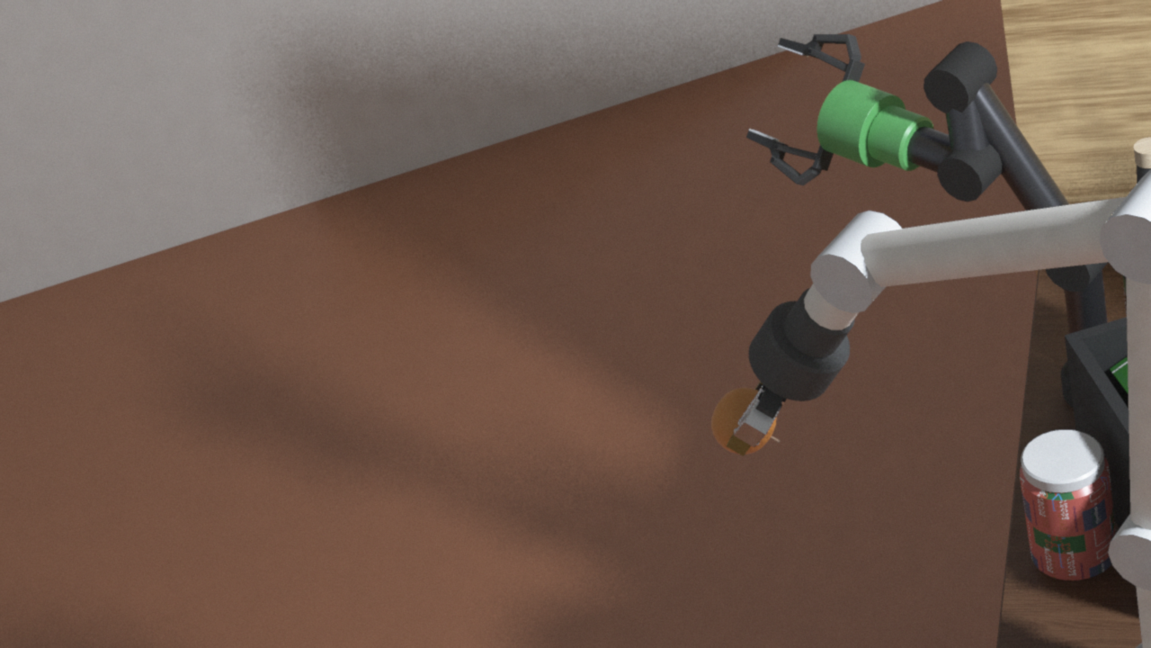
Is the jar at (1067, 504) at less than 1 metre from the camera? Return a boolean.

false

What depth does the camera see the spot at pixel (847, 302) at? Answer in a sentence.

The range from the camera to the spot at pixel (847, 302) is 1.85 metres.

Tell me how far into the scene the spot at pixel (1077, 451) sits, measured from the camera. Answer in a sentence.

The camera is separated from the spot at pixel (1077, 451) by 1.99 metres.

Of the spot at pixel (588, 28) and the spot at pixel (1049, 549), which is a longer way from the camera? Answer in a sentence.

Given the spot at pixel (588, 28) and the spot at pixel (1049, 549), the farther one from the lens is the spot at pixel (588, 28).

How far apart are the jar at (1067, 504) and the spot at pixel (1056, 432) in real space, point to point? Answer in a sentence.

The spot at pixel (1056, 432) lies at a distance from the jar at (1067, 504) of about 0.08 metres.

